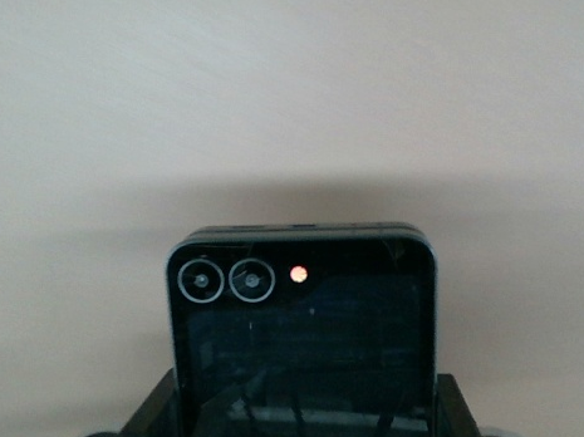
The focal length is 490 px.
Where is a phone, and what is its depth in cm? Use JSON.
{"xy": [303, 323], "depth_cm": 12.8}
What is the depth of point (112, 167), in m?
0.205
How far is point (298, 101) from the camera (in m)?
0.211
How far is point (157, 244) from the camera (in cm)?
21.2
